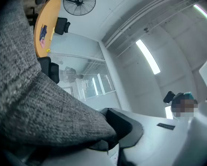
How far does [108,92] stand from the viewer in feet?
4.822

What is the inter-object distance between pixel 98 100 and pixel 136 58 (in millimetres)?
2370

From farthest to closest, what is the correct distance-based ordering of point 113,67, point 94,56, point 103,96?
point 113,67 > point 94,56 > point 103,96

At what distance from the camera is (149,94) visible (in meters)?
1.834

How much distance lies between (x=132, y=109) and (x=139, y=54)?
2.317 meters

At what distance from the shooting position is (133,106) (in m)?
1.938

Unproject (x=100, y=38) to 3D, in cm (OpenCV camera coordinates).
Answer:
(-16.8, -208.1, 220.5)

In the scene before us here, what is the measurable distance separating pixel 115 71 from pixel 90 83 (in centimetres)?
113.2

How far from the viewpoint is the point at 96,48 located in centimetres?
187.6

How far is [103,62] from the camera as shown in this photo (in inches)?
72.19

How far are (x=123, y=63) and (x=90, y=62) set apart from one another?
1839 mm

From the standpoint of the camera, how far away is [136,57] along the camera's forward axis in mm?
2098

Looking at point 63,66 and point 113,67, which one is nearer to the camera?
point 63,66

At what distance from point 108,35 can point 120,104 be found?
2.999m

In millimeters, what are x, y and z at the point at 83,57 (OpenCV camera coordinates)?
(-546, -673, 1384)

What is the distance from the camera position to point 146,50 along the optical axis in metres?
1.177

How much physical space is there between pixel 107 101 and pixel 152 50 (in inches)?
103.21

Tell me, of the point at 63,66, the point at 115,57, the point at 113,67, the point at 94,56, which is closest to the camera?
the point at 63,66

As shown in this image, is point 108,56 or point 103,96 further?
point 108,56

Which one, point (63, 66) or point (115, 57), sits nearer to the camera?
point (63, 66)

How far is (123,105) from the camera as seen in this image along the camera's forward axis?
1633 millimetres

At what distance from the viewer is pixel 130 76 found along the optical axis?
2420 millimetres

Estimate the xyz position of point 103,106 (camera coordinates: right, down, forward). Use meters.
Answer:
(0.005, 0.545, 1.231)
